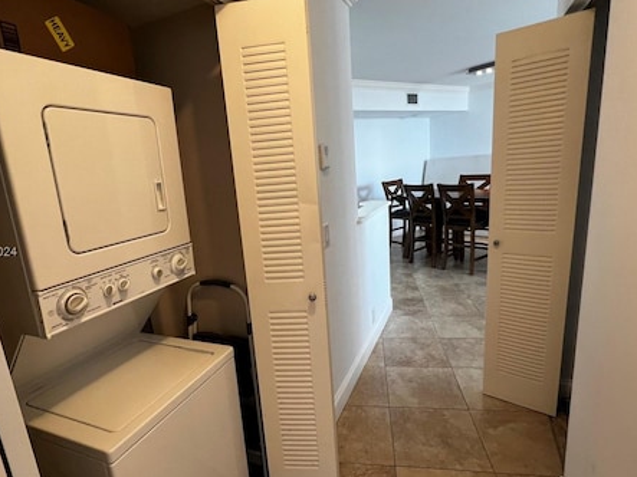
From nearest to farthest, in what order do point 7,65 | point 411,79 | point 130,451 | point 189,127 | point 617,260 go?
point 7,65
point 130,451
point 617,260
point 189,127
point 411,79

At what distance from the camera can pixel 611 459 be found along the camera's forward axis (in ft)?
3.74

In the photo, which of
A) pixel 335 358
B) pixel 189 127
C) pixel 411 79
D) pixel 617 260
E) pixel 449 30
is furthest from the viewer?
pixel 411 79

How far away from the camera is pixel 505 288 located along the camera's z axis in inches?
86.2

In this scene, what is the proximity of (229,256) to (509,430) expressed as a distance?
1.71 metres

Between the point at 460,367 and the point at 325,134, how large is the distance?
1832mm

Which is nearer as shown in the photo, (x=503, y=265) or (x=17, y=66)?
(x=17, y=66)

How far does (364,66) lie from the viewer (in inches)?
179

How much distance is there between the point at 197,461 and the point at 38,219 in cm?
90

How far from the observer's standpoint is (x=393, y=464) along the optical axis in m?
1.88

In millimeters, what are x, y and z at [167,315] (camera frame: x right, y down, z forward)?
(-701, 357, 1750)

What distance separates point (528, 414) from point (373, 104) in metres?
4.33

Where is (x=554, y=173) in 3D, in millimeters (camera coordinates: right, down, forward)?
(1097, -301, 1936)

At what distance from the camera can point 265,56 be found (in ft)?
4.27

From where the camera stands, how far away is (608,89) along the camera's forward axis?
1.28 m

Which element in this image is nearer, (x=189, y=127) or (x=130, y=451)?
(x=130, y=451)

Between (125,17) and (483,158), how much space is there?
7053 mm

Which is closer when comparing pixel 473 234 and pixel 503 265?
pixel 503 265

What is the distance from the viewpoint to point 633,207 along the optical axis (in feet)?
3.49

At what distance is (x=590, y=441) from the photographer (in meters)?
1.32

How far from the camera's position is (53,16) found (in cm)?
108

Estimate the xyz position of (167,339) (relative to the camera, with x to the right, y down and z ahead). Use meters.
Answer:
(-0.60, 0.40, 1.49)

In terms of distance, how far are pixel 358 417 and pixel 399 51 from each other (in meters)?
3.36
